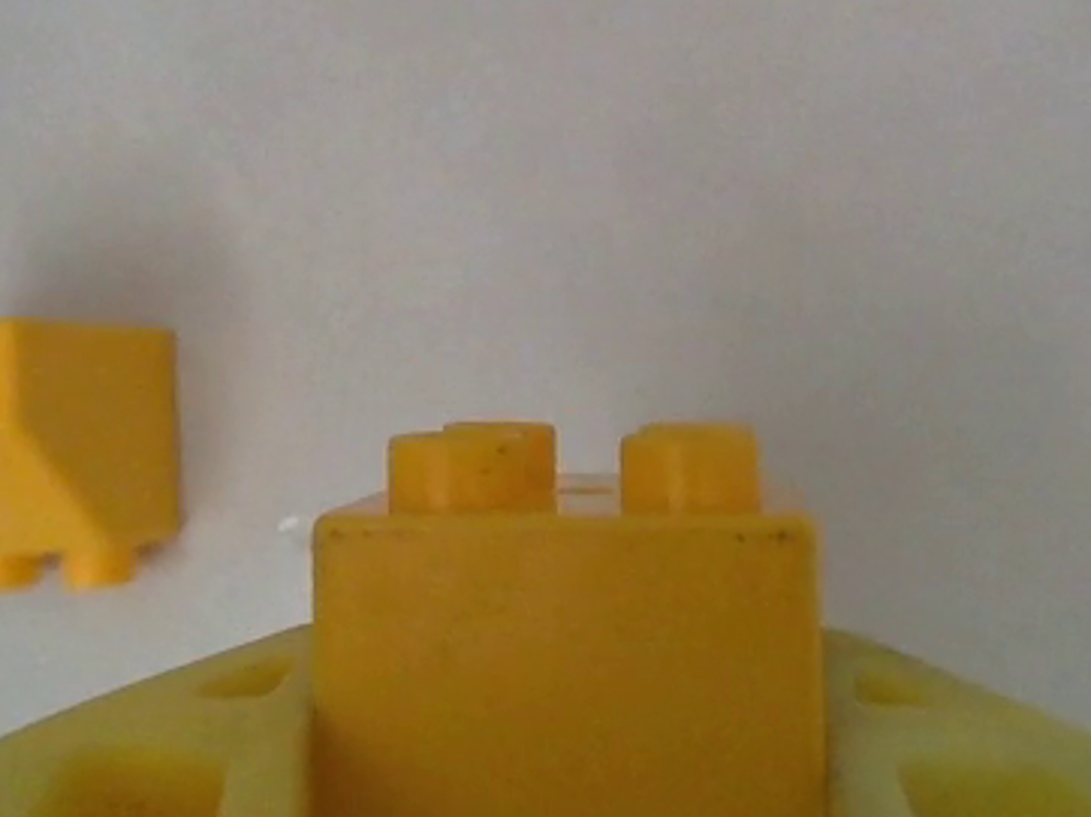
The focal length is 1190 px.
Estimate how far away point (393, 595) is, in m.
0.072
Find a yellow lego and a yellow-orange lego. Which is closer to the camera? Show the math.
Yellow lego: at (10, 441), depth ≈ 13.6 cm
Yellow-orange lego: at (574, 691), depth ≈ 7.0 cm
Comparison: 7.0 < 13.6
Closer to the camera: yellow-orange lego
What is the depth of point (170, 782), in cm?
6.9
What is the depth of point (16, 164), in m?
0.176
